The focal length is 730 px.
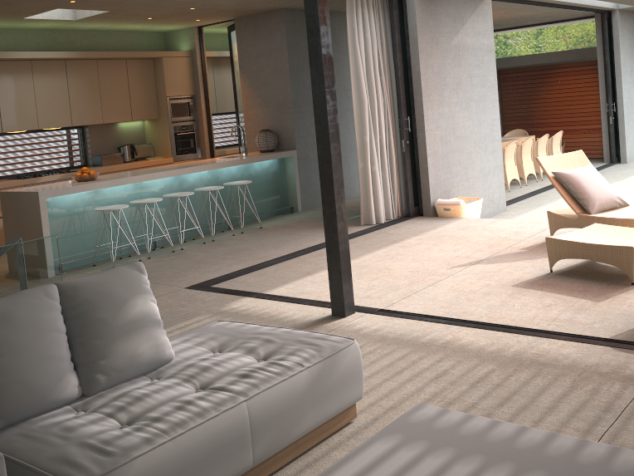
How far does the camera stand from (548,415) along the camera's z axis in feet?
11.7

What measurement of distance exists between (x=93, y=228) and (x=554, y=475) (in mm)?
6591

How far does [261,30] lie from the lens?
10.5 m

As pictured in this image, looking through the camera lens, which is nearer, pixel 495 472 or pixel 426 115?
pixel 495 472

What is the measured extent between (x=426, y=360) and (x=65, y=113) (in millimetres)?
7519

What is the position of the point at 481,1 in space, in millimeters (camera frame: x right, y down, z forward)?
(2378, -3396, 10307)

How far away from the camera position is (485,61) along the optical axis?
10.4 metres

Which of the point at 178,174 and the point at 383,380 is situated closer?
the point at 383,380

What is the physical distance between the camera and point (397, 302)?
18.6 feet

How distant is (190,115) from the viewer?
11639 millimetres

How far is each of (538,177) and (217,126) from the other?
638cm

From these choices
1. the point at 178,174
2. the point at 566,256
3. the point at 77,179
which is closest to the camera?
the point at 566,256

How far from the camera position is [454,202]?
30.2 feet

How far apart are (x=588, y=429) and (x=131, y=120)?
9.02 meters

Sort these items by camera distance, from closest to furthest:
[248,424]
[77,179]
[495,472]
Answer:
[495,472] < [248,424] < [77,179]

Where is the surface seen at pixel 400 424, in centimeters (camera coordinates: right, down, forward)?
(33, 73, 300)

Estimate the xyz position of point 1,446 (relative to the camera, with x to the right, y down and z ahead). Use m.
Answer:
(-1.16, 0.76, 2.77)

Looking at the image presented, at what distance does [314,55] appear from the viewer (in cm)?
506

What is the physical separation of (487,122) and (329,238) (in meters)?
5.99

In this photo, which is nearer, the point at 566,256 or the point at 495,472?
the point at 495,472

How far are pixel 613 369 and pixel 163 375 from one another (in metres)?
2.35

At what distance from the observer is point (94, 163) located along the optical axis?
431 inches

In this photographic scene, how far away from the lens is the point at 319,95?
201 inches
